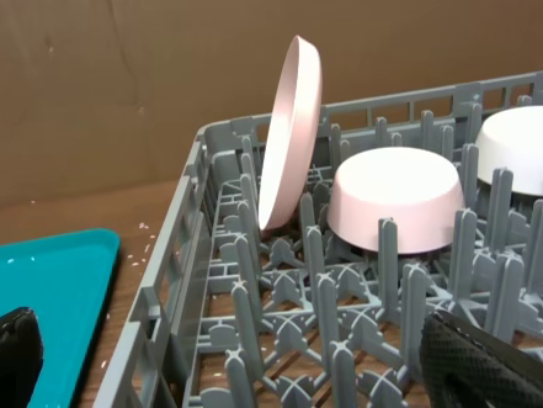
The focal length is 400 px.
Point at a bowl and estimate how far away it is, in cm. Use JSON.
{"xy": [395, 181], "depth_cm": 32.0}
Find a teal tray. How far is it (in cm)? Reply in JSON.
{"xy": [44, 274], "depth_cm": 45.4}
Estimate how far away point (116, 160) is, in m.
0.633
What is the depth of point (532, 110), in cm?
39.4
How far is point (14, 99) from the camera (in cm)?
58.9
